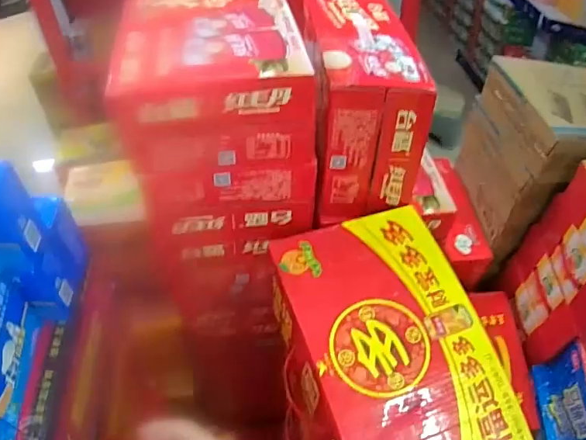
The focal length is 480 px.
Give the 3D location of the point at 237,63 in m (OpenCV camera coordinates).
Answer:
(-0.048, -0.153, 0.447)

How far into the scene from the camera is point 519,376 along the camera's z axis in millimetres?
930

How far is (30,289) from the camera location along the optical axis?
0.43 metres

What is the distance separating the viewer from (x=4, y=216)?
1.229 ft

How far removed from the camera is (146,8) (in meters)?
0.54

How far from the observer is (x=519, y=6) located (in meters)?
2.16

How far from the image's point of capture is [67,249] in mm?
489

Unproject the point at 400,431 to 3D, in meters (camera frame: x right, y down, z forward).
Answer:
(0.122, 0.211, 0.456)

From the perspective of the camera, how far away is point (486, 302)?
1055 millimetres

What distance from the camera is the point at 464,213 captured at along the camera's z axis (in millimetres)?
1130

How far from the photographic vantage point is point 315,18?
1.947 ft
